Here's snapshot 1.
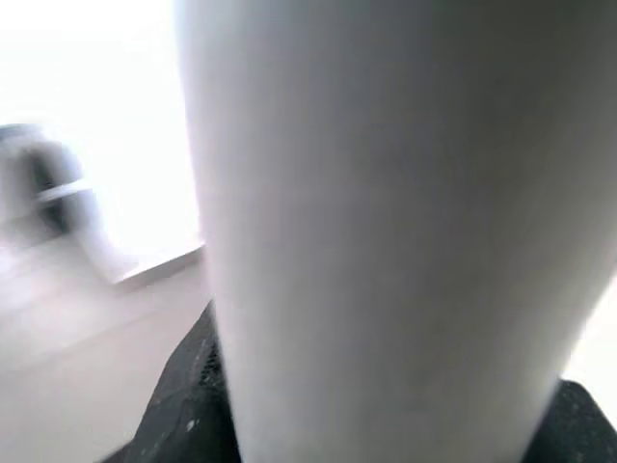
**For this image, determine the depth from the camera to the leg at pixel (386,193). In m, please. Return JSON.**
{"estimate_m": 0.045}

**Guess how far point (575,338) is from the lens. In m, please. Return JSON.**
{"estimate_m": 0.062}

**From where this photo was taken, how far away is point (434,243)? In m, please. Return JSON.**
{"estimate_m": 0.047}

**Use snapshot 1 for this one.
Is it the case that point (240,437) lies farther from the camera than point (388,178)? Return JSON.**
{"estimate": true}

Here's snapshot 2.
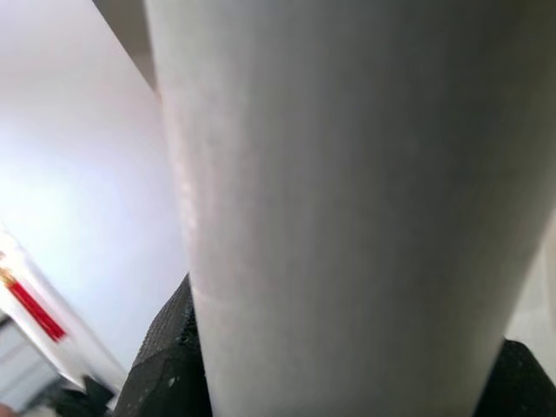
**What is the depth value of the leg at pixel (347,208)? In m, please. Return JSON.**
{"estimate_m": 0.047}

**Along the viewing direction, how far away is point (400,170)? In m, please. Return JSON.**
{"estimate_m": 0.045}

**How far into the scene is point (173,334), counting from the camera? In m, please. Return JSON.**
{"estimate_m": 0.064}

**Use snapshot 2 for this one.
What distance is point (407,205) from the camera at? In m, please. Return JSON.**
{"estimate_m": 0.047}

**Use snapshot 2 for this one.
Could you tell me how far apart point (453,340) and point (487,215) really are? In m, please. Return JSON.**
{"estimate_m": 0.022}

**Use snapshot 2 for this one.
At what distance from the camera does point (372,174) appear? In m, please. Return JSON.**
{"estimate_m": 0.045}

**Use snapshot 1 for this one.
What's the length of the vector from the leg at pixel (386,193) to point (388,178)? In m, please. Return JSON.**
{"estimate_m": 0.002}

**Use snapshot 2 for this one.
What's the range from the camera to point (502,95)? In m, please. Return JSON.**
{"estimate_m": 0.043}

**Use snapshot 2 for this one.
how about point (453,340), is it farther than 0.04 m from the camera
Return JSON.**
{"estimate": true}

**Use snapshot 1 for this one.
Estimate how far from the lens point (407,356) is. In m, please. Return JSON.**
{"estimate_m": 0.054}

